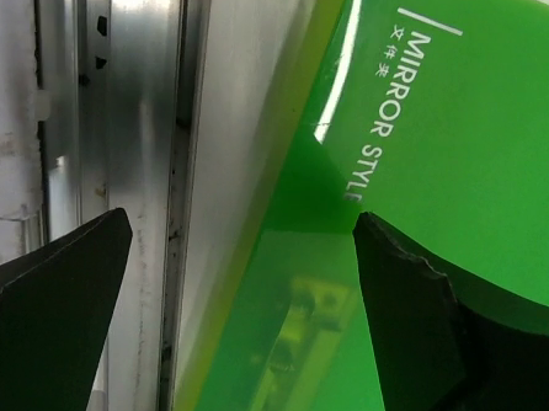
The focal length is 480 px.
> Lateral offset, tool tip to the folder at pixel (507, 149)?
Right by 3.4 in.
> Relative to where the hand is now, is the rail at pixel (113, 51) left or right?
Left.
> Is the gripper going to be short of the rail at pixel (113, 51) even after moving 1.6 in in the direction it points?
No.
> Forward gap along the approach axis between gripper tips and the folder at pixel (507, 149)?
0.9 in.
